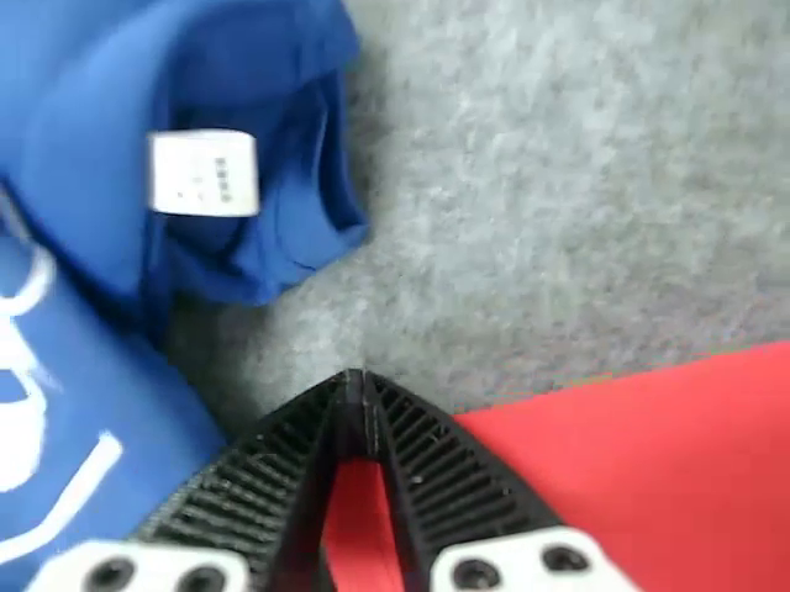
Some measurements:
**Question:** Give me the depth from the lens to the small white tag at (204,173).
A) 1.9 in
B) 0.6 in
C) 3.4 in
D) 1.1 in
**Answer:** C

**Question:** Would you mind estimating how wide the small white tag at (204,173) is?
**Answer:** 0.7 in

